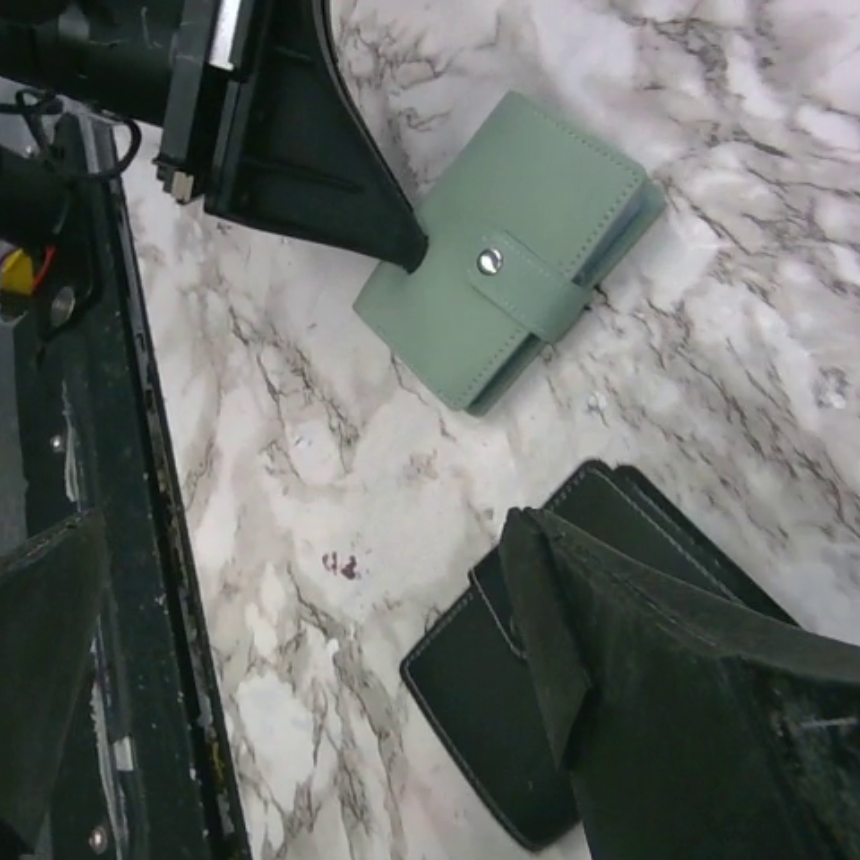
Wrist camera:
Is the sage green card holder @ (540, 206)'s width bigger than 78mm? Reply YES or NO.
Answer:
YES
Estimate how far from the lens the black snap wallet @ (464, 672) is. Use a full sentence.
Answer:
The black snap wallet @ (464, 672) sits 234mm from the camera.
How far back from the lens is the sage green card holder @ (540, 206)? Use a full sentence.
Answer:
The picture puts the sage green card holder @ (540, 206) at a depth of 248mm.
